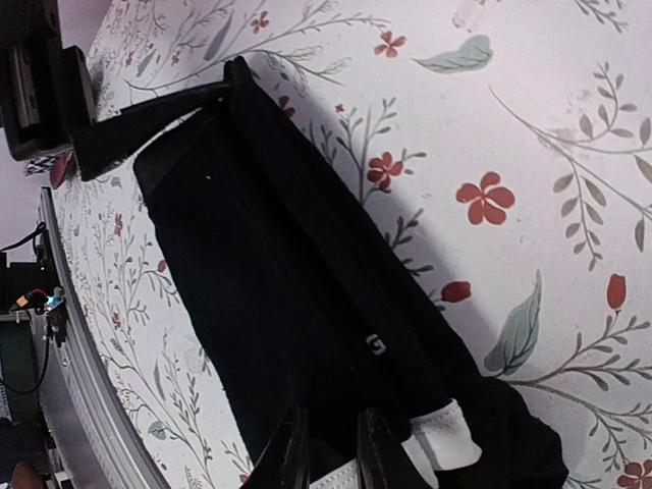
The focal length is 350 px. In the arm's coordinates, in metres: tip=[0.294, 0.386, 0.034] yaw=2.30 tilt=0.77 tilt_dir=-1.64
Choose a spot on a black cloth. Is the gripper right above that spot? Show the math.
Black cloth: pixel (288, 277)
Where the gripper would land: (343, 412)
Gap right in the picture: about -0.021 m
Gap up in the picture: about 0.042 m
Picture right, in the arm's axes = (cos(yaw), sin(yaw)) = (cos(2.30), sin(2.30)) = (-0.666, 0.746)
Picture up, in the arm's axes = (-sin(yaw), cos(yaw)) = (-0.746, -0.666)
Move = gap right * picture right + gap up * picture up = -0.021 * (-0.666, 0.746) + 0.042 * (-0.746, -0.666) = (-0.017, -0.044) m
New position = tip + move = (0.294, 0.386) + (-0.017, -0.044) = (0.277, 0.342) m
Length of the move = sqrt((-0.017)^2 + (-0.044)^2) = 0.047 m
Lined up (within 0.02 m)? 0.047 >= 0.02, so no
